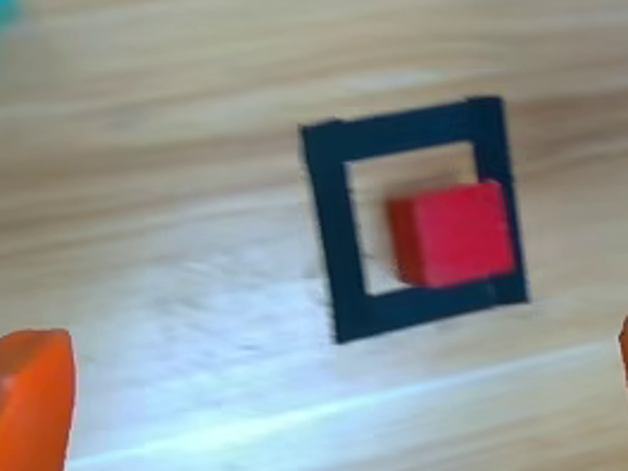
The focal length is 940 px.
I'm wondering how far the spot at 72,231 is from the spot at 441,291. Use m. Digits only. 0.175
I'm wondering how far the spot at 465,338 is from the spot at 393,346. Use m. Digits only. 0.037
I'm wondering how far the spot at 434,201 is from the spot at 346,350. Use m. Digits only. 0.085
The spot at 393,346 is how far from the camera? Use m. Digits only. 0.447
